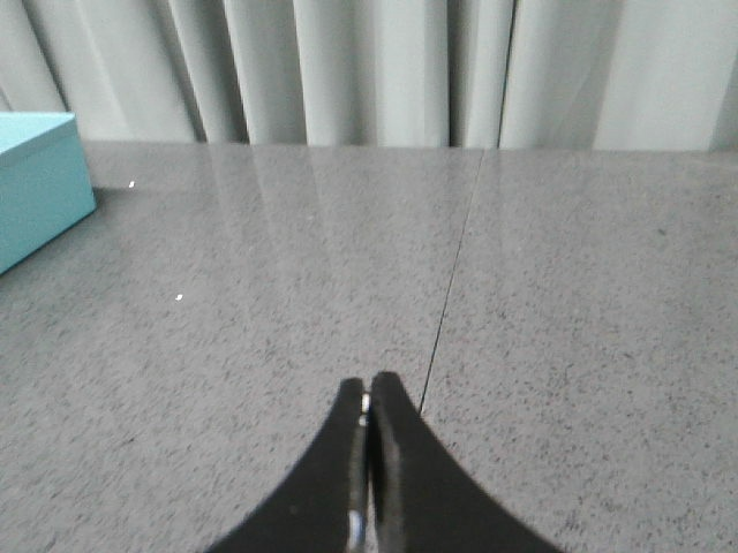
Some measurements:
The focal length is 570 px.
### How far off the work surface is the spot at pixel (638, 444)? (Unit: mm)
0

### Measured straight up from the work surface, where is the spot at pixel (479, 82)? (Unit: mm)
79

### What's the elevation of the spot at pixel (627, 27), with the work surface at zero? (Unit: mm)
129

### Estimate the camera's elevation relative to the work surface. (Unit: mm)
261

